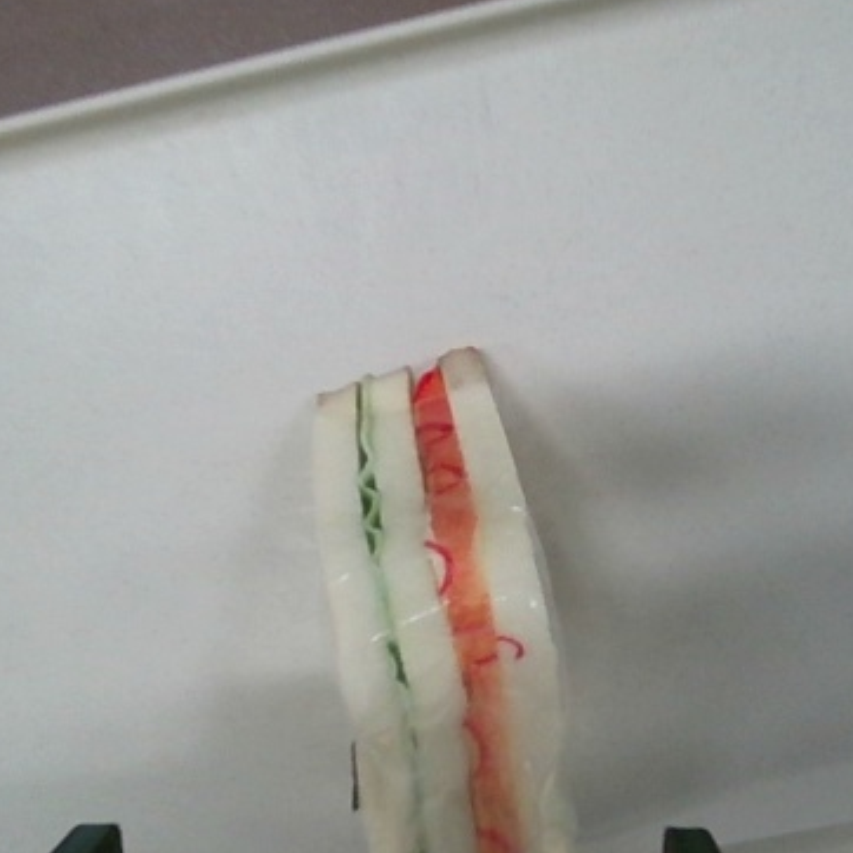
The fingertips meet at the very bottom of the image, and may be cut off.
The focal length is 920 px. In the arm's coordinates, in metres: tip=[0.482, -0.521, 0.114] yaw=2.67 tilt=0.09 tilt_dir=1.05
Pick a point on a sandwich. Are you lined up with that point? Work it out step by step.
Sandwich: pixel (441, 679)
Where the gripper would land: (409, 768)
Gap right in the picture ≈ 0.007 m
Gap up in the picture ≈ 0.015 m
Picture right, in the arm's axes = (cos(yaw), sin(yaw)) = (cos(2.67), sin(2.67)) = (-0.891, 0.454)
Picture up, in the arm's axes = (-sin(yaw), cos(yaw)) = (-0.454, -0.891)
Move = gap right × picture right + gap up × picture up = 0.007 × (-0.891, 0.454) + 0.015 × (-0.454, -0.891) = (-0.013, -0.010) m
Goal = tip + move = (0.482, -0.521) + (-0.013, -0.010) = (0.469, -0.531) m
Length of the move = √((-0.013)² + (-0.010)²) = 0.016 m
Lined up (within 0.02 m)? 0.016 < 0.02, so yes
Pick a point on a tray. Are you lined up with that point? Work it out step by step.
Tray: pixel (840, 323)
Where the gripper would land: (409, 768)
Gap right in the picture ≈ 0.113 m
Gap up in the picture ≈ 0.087 m
Picture right, in the arm's axes = (cos(yaw), sin(yaw)) = (cos(2.67), sin(2.67)) = (-0.891, 0.454)
Picture up, in the arm's axes = (-sin(yaw), cos(yaw)) = (-0.454, -0.891)
Move = gap right × picture right + gap up × picture up = 0.113 × (-0.891, 0.454) + 0.087 × (-0.454, -0.891) = (-0.140, -0.026) m
Goal = tip + move = (0.482, -0.521) + (-0.140, -0.026) = (0.342, -0.547) m
Length of the move = √((-0.140)² + (-0.026)²) = 0.142 m
Lined up (within 0.02 m)? 0.142 ≥ 0.02, so no
